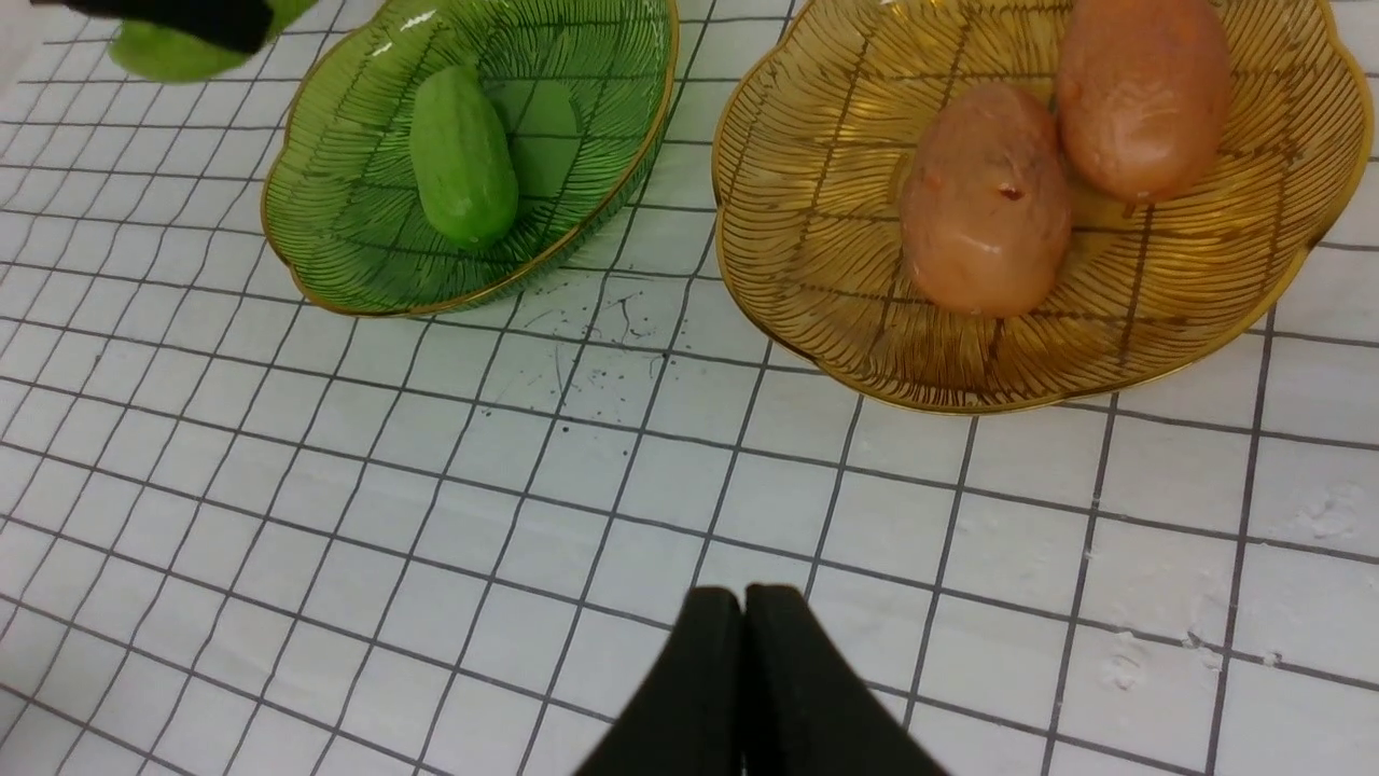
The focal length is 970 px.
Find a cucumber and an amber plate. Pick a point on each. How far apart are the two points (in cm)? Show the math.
Cucumber: pixel (461, 160), depth: about 48.8 cm
Amber plate: pixel (1180, 267), depth: about 38.0 cm
Offset across the image: about 31.3 cm
Depth offset = 48.8 - 38.0 = 10.8 cm
Total distance = sqrt(offset across the image^2 + depth offset^2) = sqrt(31.3^2 + 10.8^2) = 33.1 cm
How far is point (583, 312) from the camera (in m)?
0.483
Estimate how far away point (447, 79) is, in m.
0.524
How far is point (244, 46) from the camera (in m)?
0.426
